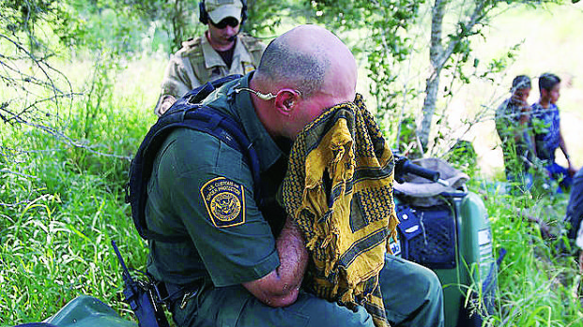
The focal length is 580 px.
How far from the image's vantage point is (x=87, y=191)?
144 inches

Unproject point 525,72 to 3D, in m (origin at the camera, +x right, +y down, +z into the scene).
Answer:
(3.44, -1.34, 8.34)

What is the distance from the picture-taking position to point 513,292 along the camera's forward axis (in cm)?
295

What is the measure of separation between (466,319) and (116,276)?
5.62 ft

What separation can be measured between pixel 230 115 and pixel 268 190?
0.28 m

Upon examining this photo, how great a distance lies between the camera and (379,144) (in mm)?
1820

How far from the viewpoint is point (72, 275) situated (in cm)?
296

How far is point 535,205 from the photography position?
359cm

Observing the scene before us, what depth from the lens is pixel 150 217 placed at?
1886mm

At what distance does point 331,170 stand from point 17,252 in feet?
6.83

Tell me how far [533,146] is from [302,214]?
13.2 feet

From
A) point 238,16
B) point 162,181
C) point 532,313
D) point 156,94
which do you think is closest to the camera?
point 162,181

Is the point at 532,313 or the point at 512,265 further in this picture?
the point at 512,265

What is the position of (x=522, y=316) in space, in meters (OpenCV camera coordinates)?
(1.06, 0.70, 2.61)

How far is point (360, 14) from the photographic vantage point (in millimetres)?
4608

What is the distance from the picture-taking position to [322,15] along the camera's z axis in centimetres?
473

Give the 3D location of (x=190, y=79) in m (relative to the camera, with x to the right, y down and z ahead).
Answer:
(-0.71, -0.60, 4.13)

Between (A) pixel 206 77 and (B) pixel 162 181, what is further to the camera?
(A) pixel 206 77

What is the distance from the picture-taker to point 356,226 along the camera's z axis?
1774 millimetres

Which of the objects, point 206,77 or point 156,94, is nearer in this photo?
point 206,77

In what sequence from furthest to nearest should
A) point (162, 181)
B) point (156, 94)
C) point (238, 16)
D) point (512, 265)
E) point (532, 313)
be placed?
point (156, 94), point (238, 16), point (512, 265), point (532, 313), point (162, 181)

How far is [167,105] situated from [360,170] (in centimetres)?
246

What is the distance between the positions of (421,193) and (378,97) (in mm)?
1708
